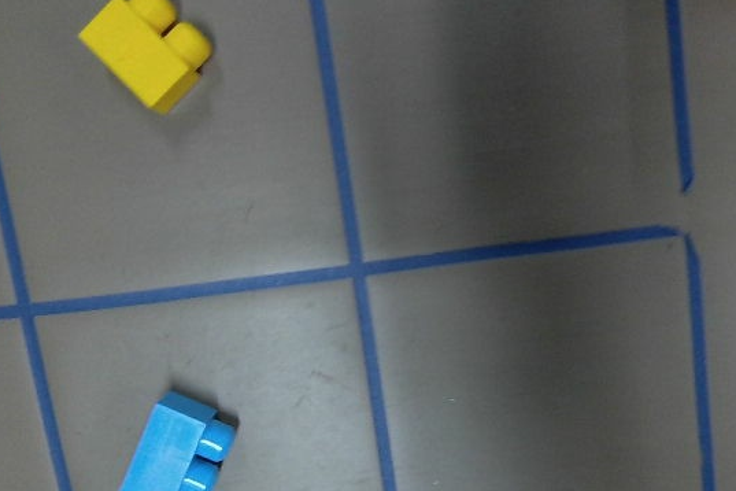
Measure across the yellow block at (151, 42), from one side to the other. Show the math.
Real size ≈ 5.4 cm
Edges: (118, 77), (175, 19)
Apparent size = √((175 - 118)² + (77 - 19)²) = 81 px
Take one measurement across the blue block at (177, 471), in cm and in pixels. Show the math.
Real size ≈ 5.9 cm
Edges: (135, 453), (213, 487)
Apparent size = √((213 - 135)² + (487 - 453)²) = 85 px
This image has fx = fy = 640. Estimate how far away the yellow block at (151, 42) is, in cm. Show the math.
Depth = focal length × real size / apparent size = 640 × 5.4 / 81 = 42.7 cm
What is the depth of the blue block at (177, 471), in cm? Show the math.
Depth = focal length × real size / apparent size = 640 × 5.9 / 85 = 44.4 cm
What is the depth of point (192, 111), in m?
0.436
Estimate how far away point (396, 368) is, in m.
0.465
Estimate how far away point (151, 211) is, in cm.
44.6
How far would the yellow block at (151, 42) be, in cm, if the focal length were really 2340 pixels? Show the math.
Depth = focal length × real size / apparent size = 2340 × 5.4 / 81 = 156.0 cm
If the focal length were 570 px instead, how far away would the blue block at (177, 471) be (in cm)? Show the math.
Depth = focal length × real size / apparent size = 570 × 5.9 / 85 = 39.6 cm
